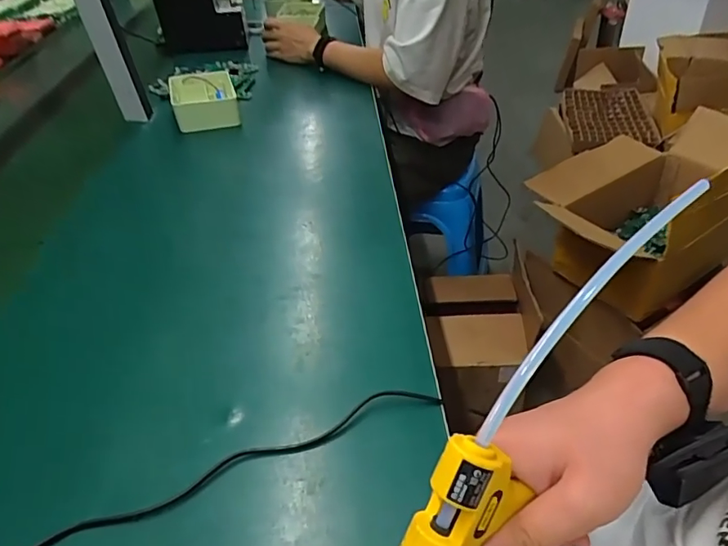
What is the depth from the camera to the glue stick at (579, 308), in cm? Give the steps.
Opposite edges: (700, 180), (476, 442)
True span across the view ≈ 19.2 cm
Span in the image = sqrt((700 - 476)^2 + (442 - 180)^2) = 345 px
Focal length ≈ 500 px
Depth = focal length * true span / span in the image = 500 * 19.2 / 345 = 27.8 cm
